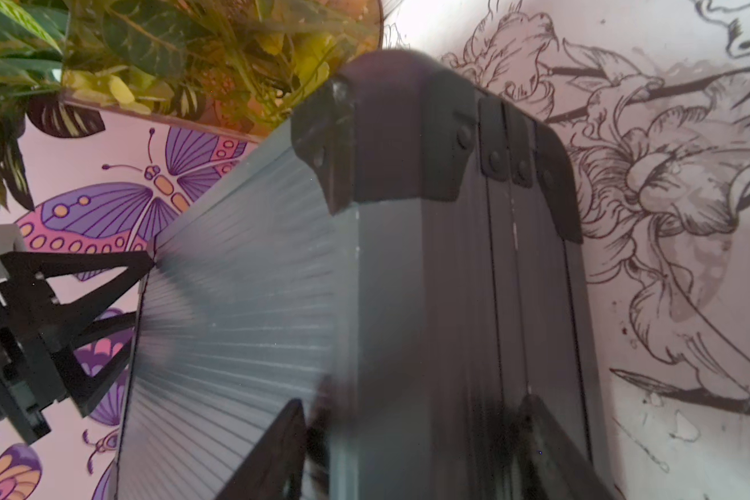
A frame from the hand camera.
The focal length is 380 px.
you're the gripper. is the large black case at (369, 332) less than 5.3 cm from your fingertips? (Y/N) Y
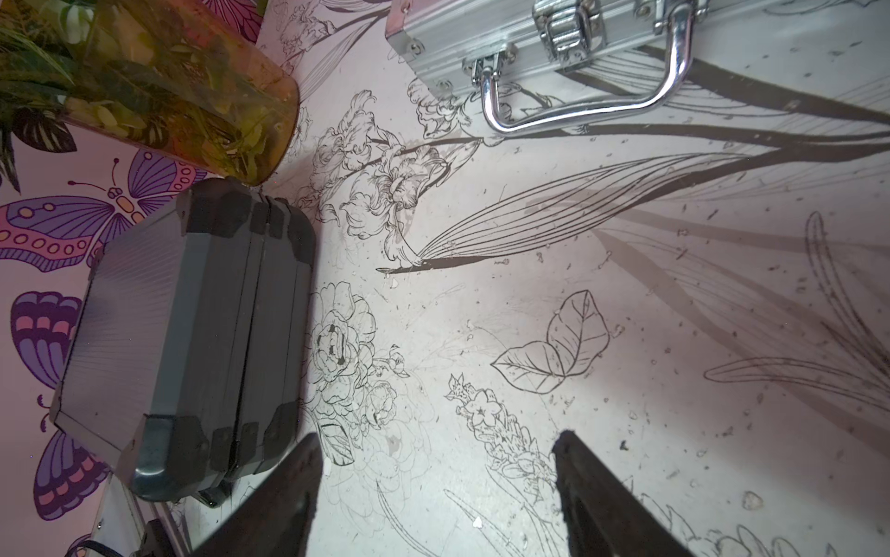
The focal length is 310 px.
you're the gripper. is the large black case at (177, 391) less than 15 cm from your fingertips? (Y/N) N
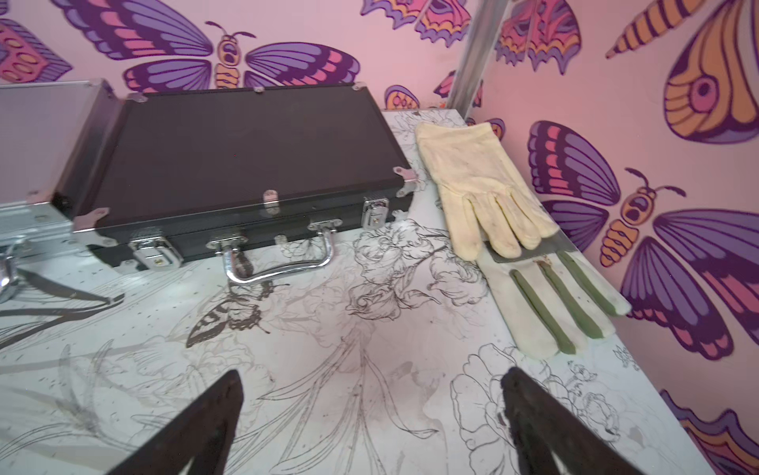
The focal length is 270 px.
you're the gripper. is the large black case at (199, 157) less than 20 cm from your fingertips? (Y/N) N
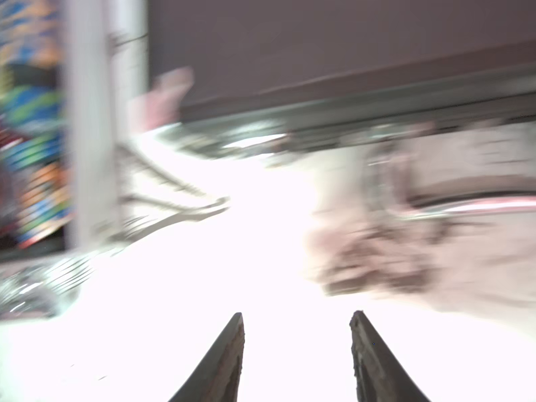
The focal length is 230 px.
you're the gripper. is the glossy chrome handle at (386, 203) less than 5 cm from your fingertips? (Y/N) N
